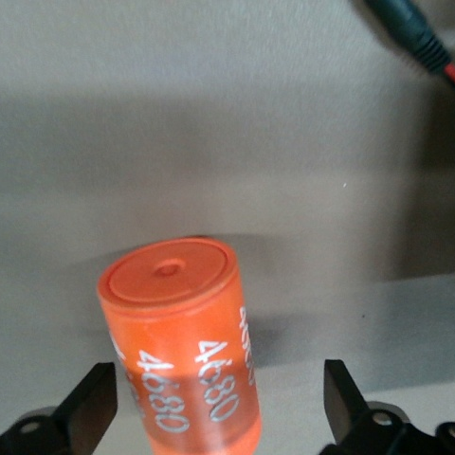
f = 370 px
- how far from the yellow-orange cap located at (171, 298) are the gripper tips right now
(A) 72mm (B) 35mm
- A
